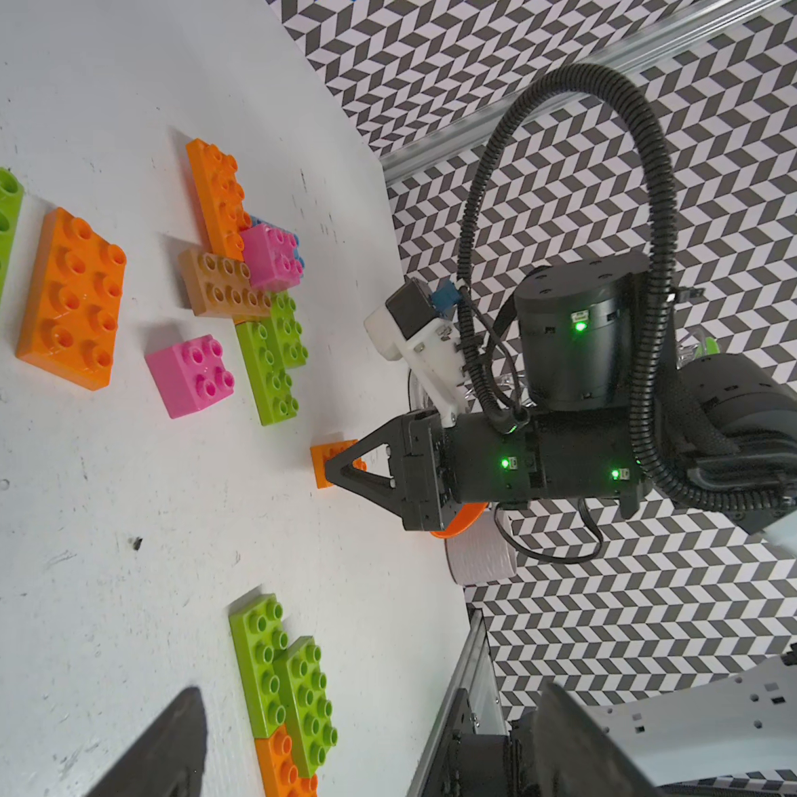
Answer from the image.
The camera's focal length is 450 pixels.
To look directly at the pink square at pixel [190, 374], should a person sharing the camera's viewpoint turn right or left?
left
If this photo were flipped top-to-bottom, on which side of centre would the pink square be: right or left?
left
